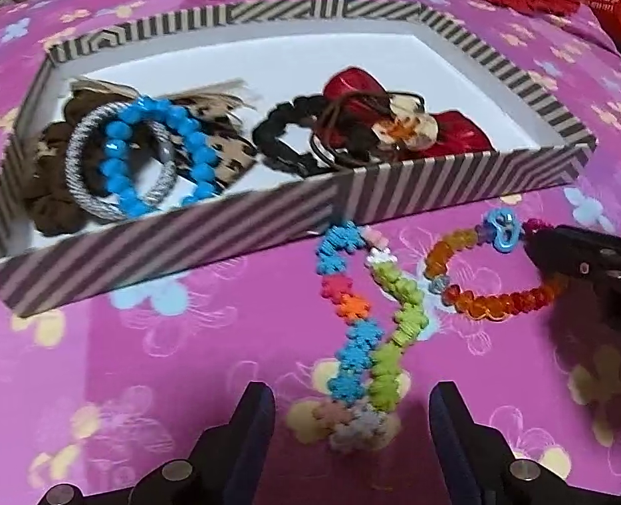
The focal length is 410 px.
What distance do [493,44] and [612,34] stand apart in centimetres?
78.4

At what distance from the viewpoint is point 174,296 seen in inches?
6.18

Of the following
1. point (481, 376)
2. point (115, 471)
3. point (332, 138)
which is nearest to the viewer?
point (115, 471)

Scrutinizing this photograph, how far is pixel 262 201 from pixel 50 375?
0.107 meters

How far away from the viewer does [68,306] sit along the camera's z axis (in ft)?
0.490

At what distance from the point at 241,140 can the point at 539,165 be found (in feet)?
0.517

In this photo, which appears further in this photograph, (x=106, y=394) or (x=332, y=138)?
(x=332, y=138)

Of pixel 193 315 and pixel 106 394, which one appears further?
pixel 193 315

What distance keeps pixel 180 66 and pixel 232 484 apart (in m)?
0.286

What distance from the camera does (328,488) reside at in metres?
0.116

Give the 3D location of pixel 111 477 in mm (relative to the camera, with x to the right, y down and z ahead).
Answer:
(-70, 73, 111)

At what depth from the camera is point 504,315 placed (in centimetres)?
16.1

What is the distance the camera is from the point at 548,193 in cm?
22.0

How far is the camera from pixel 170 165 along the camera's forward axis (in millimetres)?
188

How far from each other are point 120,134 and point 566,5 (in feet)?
2.562

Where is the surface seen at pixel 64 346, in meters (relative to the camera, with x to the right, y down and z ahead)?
(-0.099, 0.035, 0.139)

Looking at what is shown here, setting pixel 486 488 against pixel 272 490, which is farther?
pixel 272 490

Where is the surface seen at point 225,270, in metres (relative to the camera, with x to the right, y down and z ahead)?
(-0.035, 0.007, 0.167)

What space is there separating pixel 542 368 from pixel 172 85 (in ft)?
0.907

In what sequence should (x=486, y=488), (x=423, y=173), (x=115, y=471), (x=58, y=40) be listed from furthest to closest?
(x=58, y=40)
(x=423, y=173)
(x=115, y=471)
(x=486, y=488)

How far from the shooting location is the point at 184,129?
0.184m

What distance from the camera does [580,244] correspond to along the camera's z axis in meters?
0.153

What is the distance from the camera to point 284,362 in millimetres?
143
